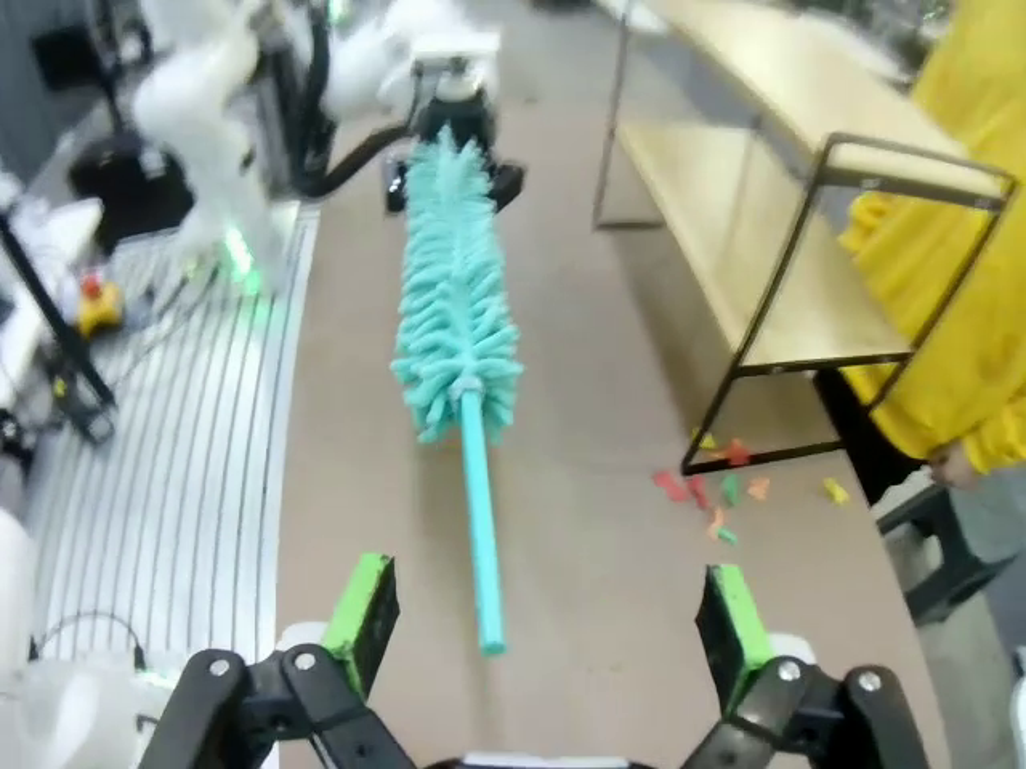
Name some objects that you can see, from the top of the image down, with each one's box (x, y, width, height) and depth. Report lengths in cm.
1. wooden shelf rack: [593, 0, 423, 474]; 56.1 cm
2. yellow toy: [75, 276, 48, 64]; 80.6 cm
3. green paper scrap: [721, 473, 18, 33]; 54.4 cm
4. gray plastic stool: [879, 485, 134, 141]; 93.8 cm

